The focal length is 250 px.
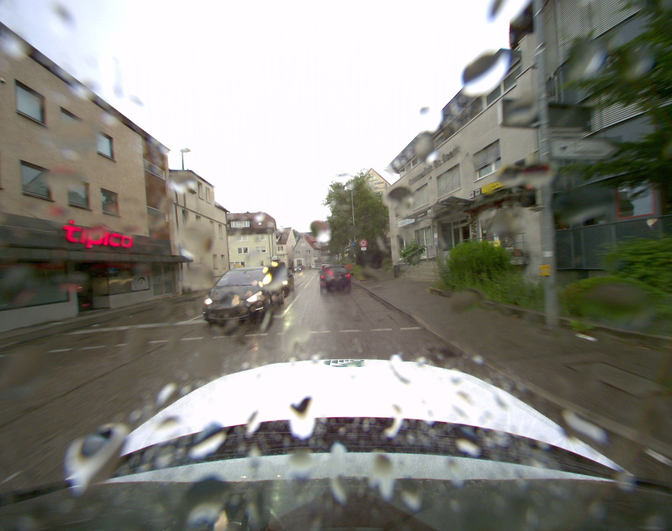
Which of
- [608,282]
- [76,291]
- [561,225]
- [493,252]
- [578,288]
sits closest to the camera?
[608,282]

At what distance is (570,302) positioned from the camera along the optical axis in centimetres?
529

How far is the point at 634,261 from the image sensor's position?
5.16m

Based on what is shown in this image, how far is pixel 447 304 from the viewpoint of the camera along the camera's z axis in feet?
25.6

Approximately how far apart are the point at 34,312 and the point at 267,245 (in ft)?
155

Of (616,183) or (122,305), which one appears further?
(122,305)

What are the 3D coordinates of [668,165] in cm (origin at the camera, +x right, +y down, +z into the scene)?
(664, -197, 509)

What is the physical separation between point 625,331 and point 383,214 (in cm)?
2835

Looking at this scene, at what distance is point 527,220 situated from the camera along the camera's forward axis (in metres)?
11.0

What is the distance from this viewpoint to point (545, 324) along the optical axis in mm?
4791

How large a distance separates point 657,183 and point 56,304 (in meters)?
17.8

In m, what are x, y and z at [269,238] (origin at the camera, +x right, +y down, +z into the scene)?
(-15.63, -5.41, 55.03)

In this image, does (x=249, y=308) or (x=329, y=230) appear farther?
(x=329, y=230)

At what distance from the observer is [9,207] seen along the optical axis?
26.2 ft

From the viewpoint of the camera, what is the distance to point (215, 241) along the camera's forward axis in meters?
23.0

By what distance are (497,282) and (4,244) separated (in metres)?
13.9

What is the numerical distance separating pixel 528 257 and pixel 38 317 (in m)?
18.8

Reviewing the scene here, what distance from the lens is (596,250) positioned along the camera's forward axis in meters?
5.90

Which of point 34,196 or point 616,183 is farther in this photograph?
point 34,196

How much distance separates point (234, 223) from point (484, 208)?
51053 millimetres

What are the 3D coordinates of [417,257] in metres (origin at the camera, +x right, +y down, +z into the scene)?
(5.46, -0.45, 17.82)

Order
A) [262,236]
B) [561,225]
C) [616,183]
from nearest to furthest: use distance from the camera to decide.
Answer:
[616,183]
[561,225]
[262,236]

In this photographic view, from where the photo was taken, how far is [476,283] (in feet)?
25.8
